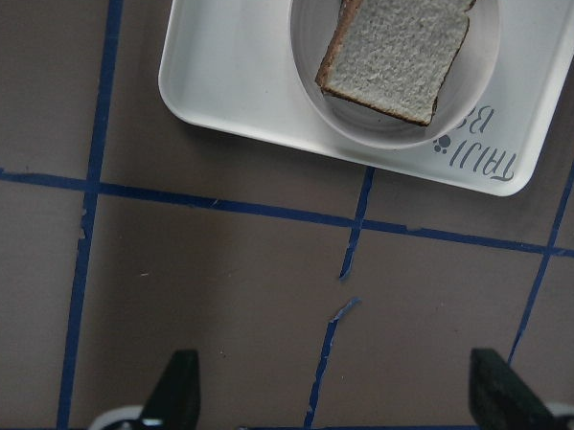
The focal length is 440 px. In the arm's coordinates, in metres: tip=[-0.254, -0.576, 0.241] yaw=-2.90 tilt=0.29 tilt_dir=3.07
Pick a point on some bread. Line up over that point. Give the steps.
Bread: pixel (399, 37)
Going straight down, the gripper lands at: (233, 212)
Offset right in the image: about 0.132 m
Offset up in the image: about 0.145 m
Image right, in the arm's axes = (cos(yaw), sin(yaw)) = (cos(-2.90), sin(-2.90)) = (-0.971, -0.239)
Image up, in the arm's axes = (-sin(yaw), cos(yaw)) = (0.239, -0.971)
Move = offset right * image right + offset up * image up = 0.132 * (-0.971, -0.239) + 0.145 * (0.239, -0.971) = (-0.094, -0.172) m
Target = tip + move = (-0.254, -0.576) + (-0.094, -0.172) = (-0.348, -0.748) m
Distance to move = sqrt((-0.094)^2 + (-0.172)^2) = 0.196 m
Lined up before the move (within 0.02 m)? 0.196 >= 0.02, so no
